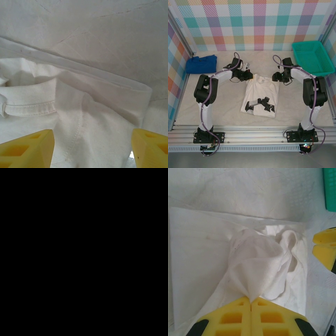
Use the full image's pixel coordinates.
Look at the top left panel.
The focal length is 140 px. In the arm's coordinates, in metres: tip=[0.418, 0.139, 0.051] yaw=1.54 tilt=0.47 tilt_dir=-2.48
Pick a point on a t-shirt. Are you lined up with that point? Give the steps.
T-shirt: pixel (84, 115)
Going straight down, the gripper lands at: (100, 124)
Offset right in the picture ≈ -0.013 m
Offset up in the picture ≈ 0.007 m
Picture right, in the arm's axes = (cos(yaw), sin(yaw)) = (cos(1.54), sin(1.54)) = (0.031, 1.000)
Picture up, in the arm's axes = (-sin(yaw), cos(yaw)) = (-1.000, 0.031)
Move = offset right × picture right + offset up × picture up = -0.013 × (0.031, 1.000) + 0.007 × (-1.000, 0.031) = (-0.007, -0.013) m
Target = tip + move = (0.418, 0.139) + (-0.007, -0.013) = (0.411, 0.126) m
Distance to move = √((-0.007)² + (-0.013)²) = 0.015 m
Lined up (within 0.02 m)? 0.015 < 0.02, so yes
